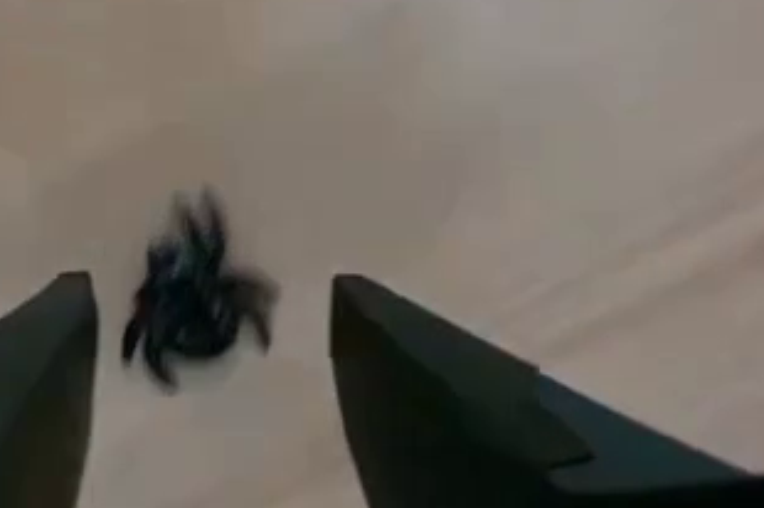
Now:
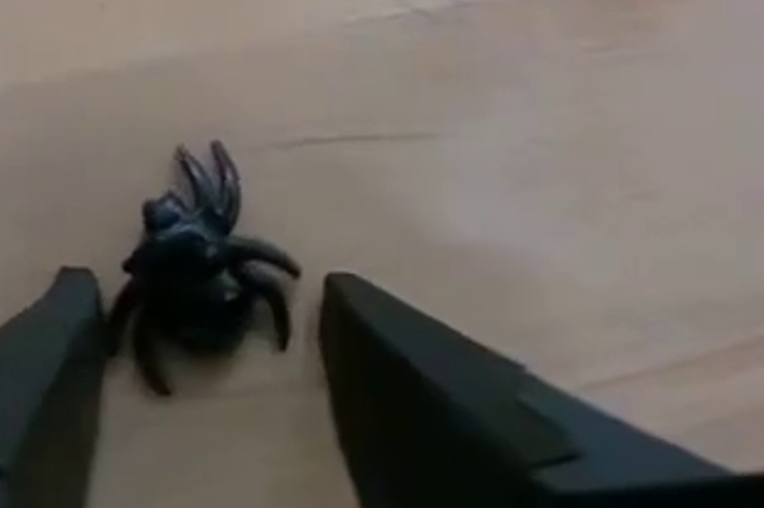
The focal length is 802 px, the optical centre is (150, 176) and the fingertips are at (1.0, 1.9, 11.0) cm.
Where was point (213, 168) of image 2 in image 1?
[204, 208]
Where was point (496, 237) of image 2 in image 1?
[458, 200]
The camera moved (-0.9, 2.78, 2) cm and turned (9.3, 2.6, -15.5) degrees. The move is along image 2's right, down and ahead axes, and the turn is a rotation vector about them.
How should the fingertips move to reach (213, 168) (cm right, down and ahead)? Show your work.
Match in image 1: (204, 208)
Lens distortion: small
Without the rotation = (204, 208) rotated by (-9.3, -2.6, 15.5) degrees = (140, 347)
Shift in y = 347 - 168 = 179 px
Pixels from centre = 347 - 176 = 171 px
Depth = (focal length × move down - pixels from centre × move ahead) / shift = (802 × 2.78 - 171 × 2) / 179 = (2229.56 - 342) / 179 = 1887.56 / 179 = 10.5 cm
Right of the camera = (x - centre x) × depth / focal length = (213 - 150) × 10.5 / 802 = 0.8 cm
Down from the camera = (y - centre y) × depth / focal length = (168 - 176) × 10.5 / 802 = -0.1 cm
Offset = (right, down, depth) - fingertips = (0.8, -0.1, 10.5) - (1.0, 1.9, 11.0) = (-0.2, -2.0, -0.5) cm
Would closing now pinch that exact spot? no
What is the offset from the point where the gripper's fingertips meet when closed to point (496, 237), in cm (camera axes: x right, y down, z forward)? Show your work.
Match in image 1: (458, 200)
Lens distortion: small
Without the rotation = (458, 200) rotated by (-9.3, -2.6, 15.5) degrees = (389, 407)
Shift in y = 407 - 237 = 170 px
Pixels from centre = 407 - 176 = 231 px
Depth = (focal length × move down - pixels from centre × move ahead) / shift = (802 × 2.78 - 231 × 2) / 170 = (2229.56 - 462) / 170 = 1767.56 / 170 = 10.4 cm
Right of the camera = (x - centre x) × depth / focal length = (496 - 150) × 10.4 / 802 = 4.5 cm
Down from the camera = (y - centre y) × depth / focal length = (237 - 176) × 10.4 / 802 = 0.8 cm
Offset = (right, down, depth) - fingertips = (4.5, 0.8, 10.4) - (1.0, 1.9, 11.0) = (3.5, -1.1, -0.6) cm
Would closing now pinch that exact spot? maybe
